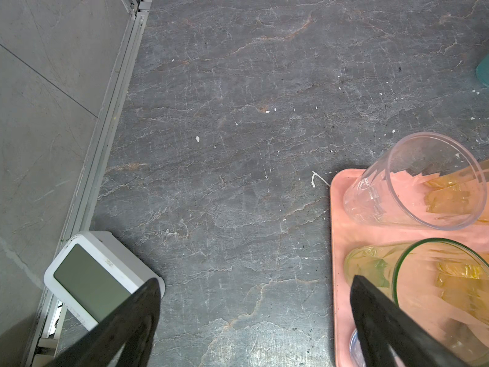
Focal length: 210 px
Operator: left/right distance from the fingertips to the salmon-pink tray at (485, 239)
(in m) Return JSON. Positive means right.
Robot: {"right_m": 0.332}
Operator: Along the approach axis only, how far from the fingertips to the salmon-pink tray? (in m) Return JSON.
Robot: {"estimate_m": 0.159}
